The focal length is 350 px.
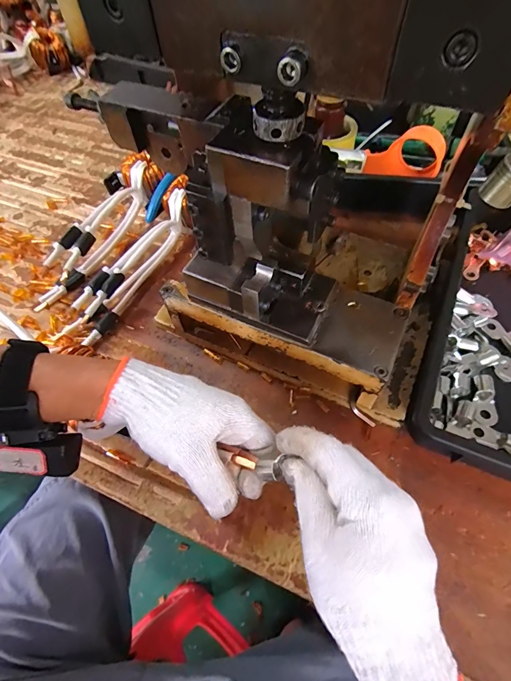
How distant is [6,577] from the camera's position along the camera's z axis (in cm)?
38.0

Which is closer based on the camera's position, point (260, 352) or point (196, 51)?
point (196, 51)

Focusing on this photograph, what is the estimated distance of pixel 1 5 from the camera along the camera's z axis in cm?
77.5

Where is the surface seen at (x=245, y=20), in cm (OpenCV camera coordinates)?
(-0.5, -14.6, 16.1)

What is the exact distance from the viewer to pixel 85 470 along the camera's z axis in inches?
14.05

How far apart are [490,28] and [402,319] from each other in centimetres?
24.2

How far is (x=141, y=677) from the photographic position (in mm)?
365

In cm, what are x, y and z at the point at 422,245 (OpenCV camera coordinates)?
(16.4, -9.3, 34.6)

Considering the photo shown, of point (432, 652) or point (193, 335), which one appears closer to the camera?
point (432, 652)

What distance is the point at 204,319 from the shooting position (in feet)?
1.235

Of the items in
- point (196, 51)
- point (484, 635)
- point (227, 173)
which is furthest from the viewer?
point (484, 635)

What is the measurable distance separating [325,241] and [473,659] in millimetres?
456

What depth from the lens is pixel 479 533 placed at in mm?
315

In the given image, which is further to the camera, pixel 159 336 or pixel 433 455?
pixel 159 336

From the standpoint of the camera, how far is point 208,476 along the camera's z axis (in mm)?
261

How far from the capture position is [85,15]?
20.1 centimetres

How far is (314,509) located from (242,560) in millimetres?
127

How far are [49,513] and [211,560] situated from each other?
0.666 m

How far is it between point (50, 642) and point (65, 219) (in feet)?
1.818

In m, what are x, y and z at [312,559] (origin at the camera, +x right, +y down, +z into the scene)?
(0.034, 0.133, 0.215)

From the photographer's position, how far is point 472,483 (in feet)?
1.104

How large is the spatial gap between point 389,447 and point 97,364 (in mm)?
285

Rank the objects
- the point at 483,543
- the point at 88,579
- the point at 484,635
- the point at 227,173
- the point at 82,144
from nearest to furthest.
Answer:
the point at 227,173
the point at 484,635
the point at 483,543
the point at 88,579
the point at 82,144
